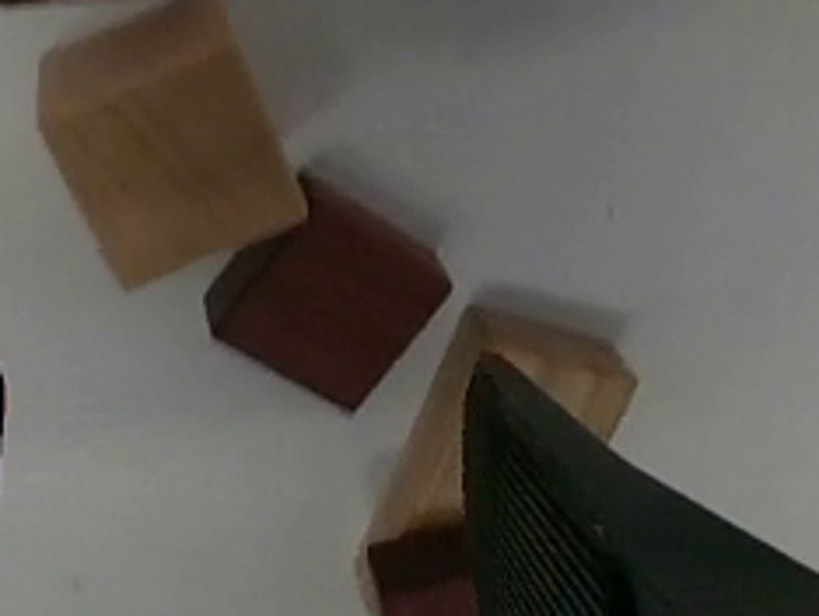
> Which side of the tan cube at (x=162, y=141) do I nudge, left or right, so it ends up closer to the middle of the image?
left
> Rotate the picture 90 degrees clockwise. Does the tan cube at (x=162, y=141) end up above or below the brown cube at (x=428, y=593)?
above
